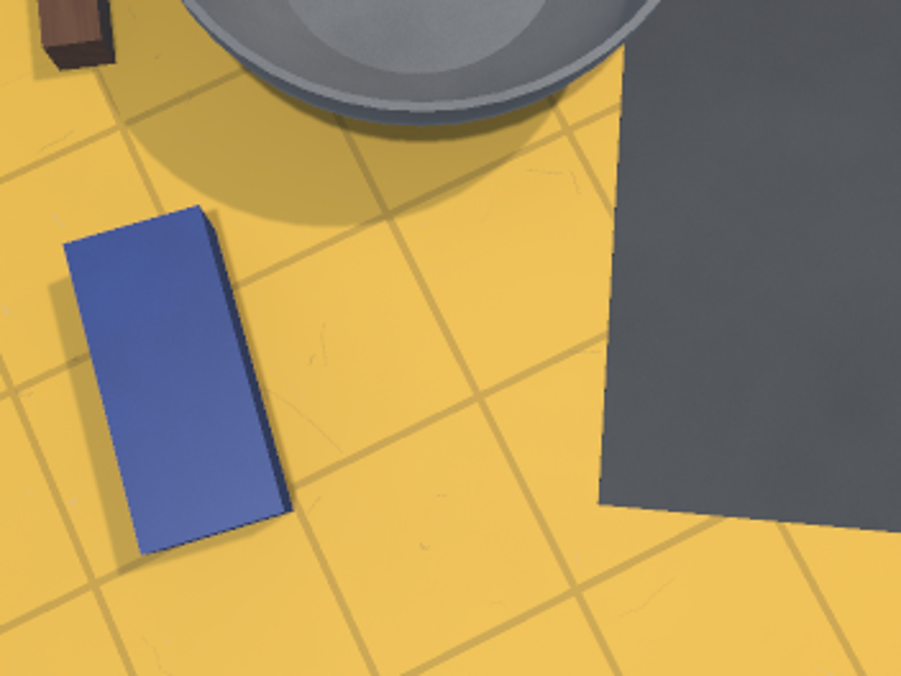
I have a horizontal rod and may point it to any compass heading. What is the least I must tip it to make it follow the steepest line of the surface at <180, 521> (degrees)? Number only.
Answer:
0
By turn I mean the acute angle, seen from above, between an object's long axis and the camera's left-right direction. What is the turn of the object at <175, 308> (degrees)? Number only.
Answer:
73
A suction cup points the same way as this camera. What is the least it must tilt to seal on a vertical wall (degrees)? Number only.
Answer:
80
